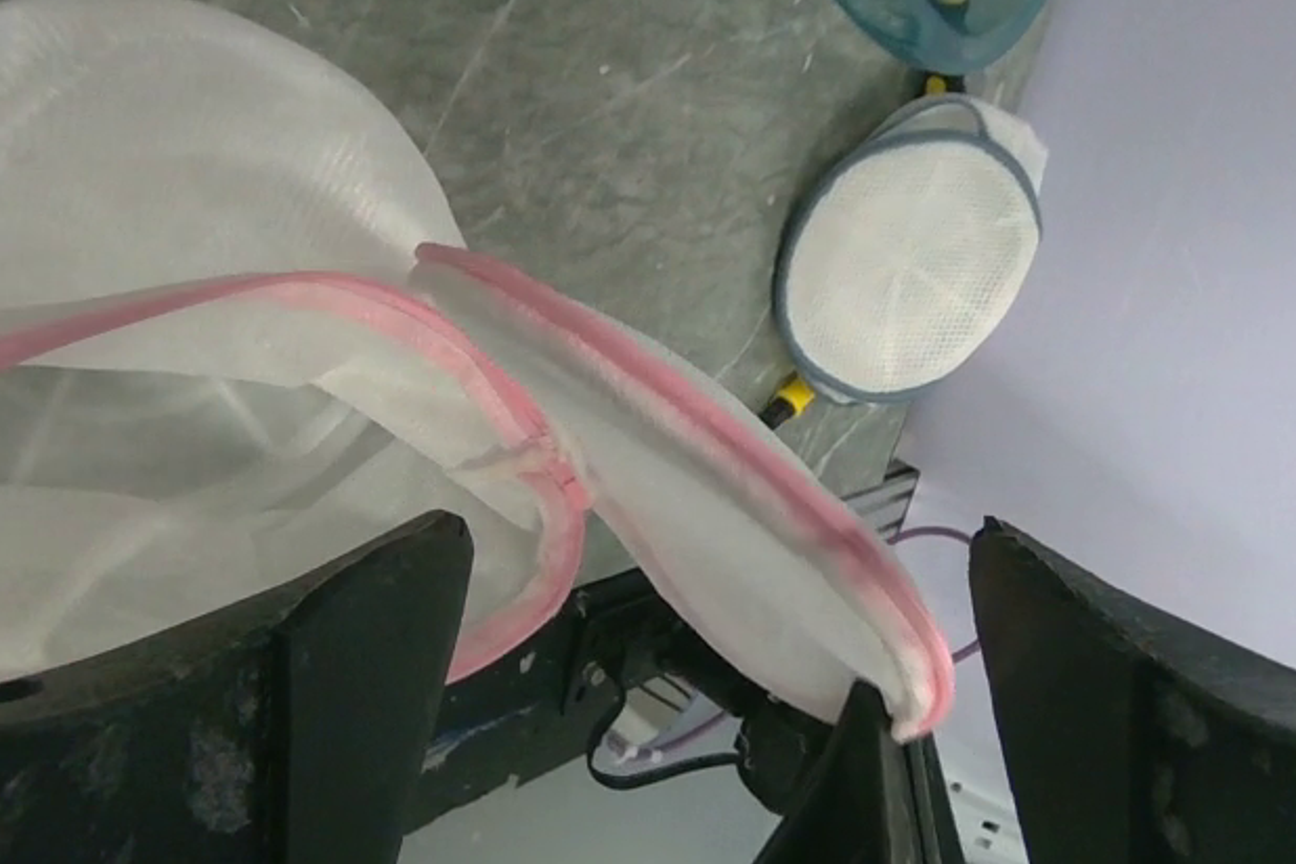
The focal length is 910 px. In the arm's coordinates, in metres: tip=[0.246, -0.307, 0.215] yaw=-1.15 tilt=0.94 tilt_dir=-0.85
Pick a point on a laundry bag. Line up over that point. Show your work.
Laundry bag: at (183, 162)
Going straight down, the gripper lands at: (210, 245)
Error right in the picture ≈ -0.002 m
Error up in the picture ≈ 0.026 m
Picture right, in the arm's axes = (cos(yaw), sin(yaw)) = (cos(-1.15), sin(-1.15)) = (0.408, -0.913)
Picture up, in the arm's axes = (-sin(yaw), cos(yaw)) = (0.913, 0.408)
Move = error right × picture right + error up × picture up = -0.002 × (0.408, -0.913) + 0.026 × (0.913, 0.408) = (0.023, 0.012) m
Target = tip + move = (0.246, -0.307) + (0.023, 0.012) = (0.269, -0.295) m
Distance to move = √(0.023² + 0.012²) = 0.026 m
Already lined up (within 0.02 m)? 0.026 ≥ 0.02, so no
